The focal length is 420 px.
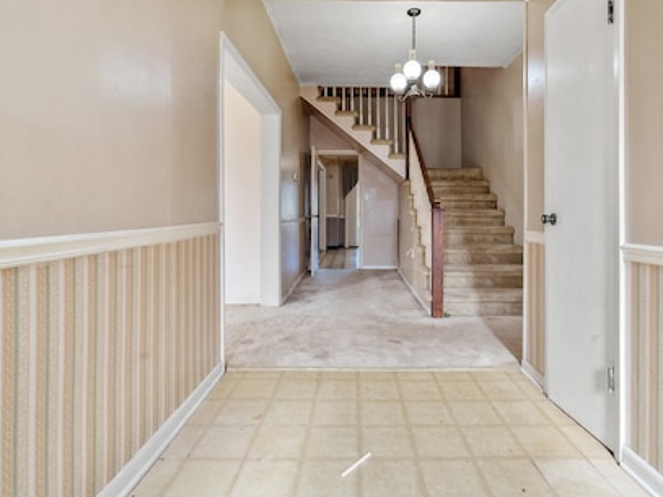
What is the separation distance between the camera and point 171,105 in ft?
5.76

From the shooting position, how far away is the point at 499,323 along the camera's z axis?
136 inches

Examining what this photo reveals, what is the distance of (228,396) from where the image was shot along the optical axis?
2273 millimetres

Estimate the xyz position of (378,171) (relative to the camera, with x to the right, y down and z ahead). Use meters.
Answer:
(0.83, -1.31, 6.88)

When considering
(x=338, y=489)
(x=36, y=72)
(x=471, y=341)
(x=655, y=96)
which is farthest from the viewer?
(x=471, y=341)

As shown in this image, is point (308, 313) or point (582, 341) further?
point (308, 313)

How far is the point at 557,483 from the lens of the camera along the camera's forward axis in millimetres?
1489

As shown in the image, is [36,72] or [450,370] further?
[450,370]

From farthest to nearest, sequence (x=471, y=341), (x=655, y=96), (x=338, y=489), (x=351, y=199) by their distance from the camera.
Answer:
(x=351, y=199) → (x=471, y=341) → (x=338, y=489) → (x=655, y=96)

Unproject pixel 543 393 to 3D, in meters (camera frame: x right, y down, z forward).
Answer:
(1.11, 0.74, 2.15)

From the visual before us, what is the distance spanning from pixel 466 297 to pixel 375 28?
8.26ft

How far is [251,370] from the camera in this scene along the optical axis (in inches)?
103

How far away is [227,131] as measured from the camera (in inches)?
168

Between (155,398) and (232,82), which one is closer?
(155,398)

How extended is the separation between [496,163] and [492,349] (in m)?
3.04

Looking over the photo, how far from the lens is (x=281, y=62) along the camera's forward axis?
4.00m

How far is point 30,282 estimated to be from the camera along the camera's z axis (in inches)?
42.6

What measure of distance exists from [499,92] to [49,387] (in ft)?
16.5

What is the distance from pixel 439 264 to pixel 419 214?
103 centimetres

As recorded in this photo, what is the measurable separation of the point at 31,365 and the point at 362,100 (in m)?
5.61

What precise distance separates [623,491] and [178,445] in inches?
65.3

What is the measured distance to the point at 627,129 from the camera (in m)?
1.39

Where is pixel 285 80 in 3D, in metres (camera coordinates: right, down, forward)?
(-0.46, -1.79, 4.33)
